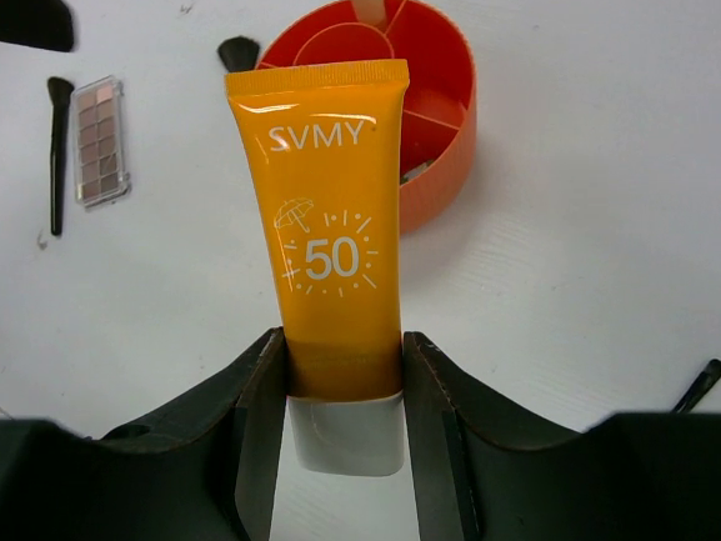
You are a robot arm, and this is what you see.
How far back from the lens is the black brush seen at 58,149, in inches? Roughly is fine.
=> ~18 inches
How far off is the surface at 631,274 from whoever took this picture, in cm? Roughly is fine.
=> ~33 centimeters
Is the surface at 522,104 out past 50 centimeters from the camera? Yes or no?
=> no
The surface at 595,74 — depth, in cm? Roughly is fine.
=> ~37 centimeters
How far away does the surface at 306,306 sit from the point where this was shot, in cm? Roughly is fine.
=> ~13 centimeters
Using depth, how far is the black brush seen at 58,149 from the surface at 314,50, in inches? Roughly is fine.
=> ~13 inches
